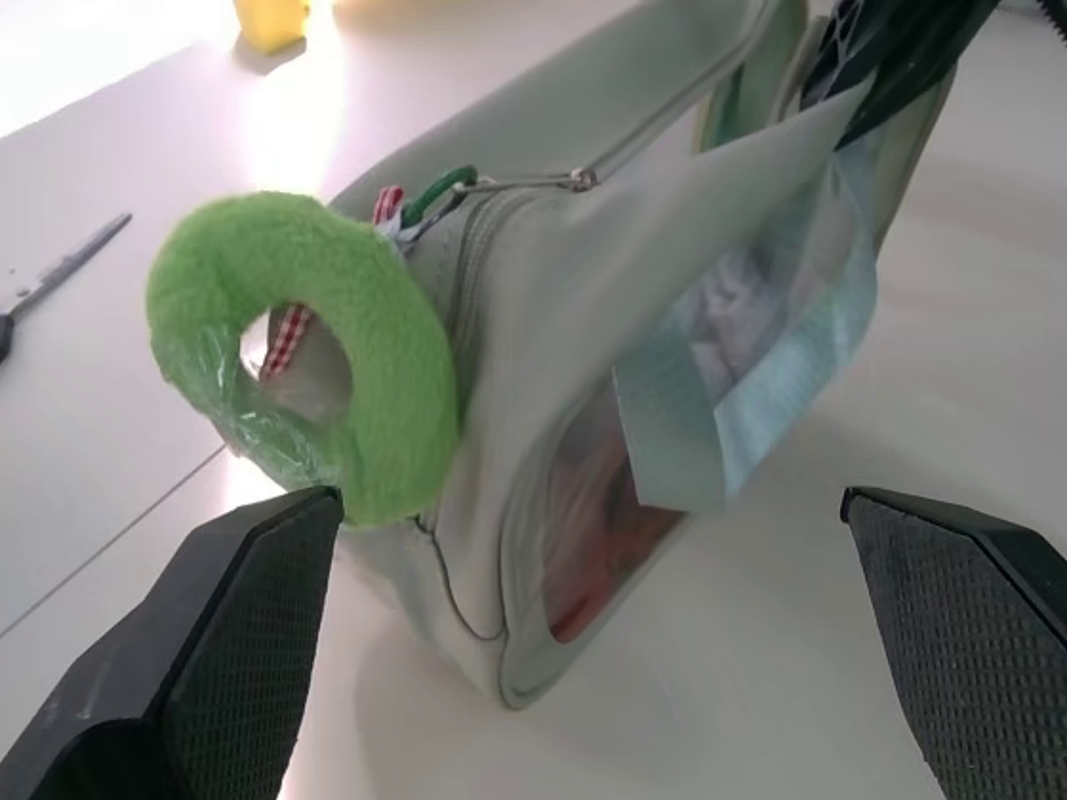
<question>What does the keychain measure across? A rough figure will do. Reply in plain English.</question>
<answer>Something like 8 centimeters.</answer>
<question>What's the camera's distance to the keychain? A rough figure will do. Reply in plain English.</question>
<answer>It's roughly 16 centimeters from the lens.</answer>
